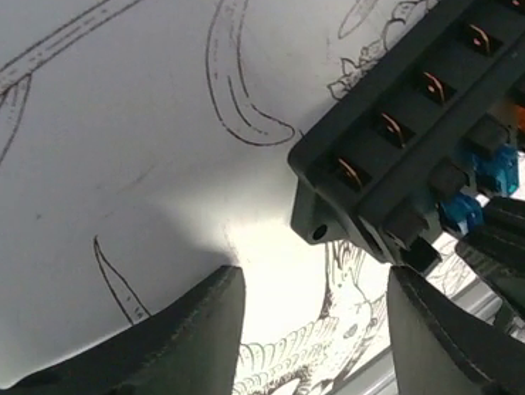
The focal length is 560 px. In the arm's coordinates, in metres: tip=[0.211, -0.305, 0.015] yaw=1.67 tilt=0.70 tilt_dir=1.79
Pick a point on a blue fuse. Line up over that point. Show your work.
Blue fuse: at (461, 212)
Going straight down, the gripper lands at: (266, 249)
Offset right in the image ≈ 0.038 m
Offset up in the image ≈ 0.016 m
Image right, in the arm's axes = (cos(yaw), sin(yaw)) = (cos(1.67), sin(1.67)) = (-0.099, 0.995)
Image up, in the arm's axes = (-sin(yaw), cos(yaw)) = (-0.995, -0.099)
Move = offset right · image right + offset up · image up = 0.038 · (-0.099, 0.995) + 0.016 · (-0.995, -0.099) = (-0.020, 0.036) m
Target = tip + move = (0.211, -0.305) + (-0.020, 0.036) = (0.191, -0.269) m
Distance to move = √((-0.020)² + 0.036²) = 0.041 m
Lined up before moving (within 0.02 m)? 0.041 ≥ 0.02, so no
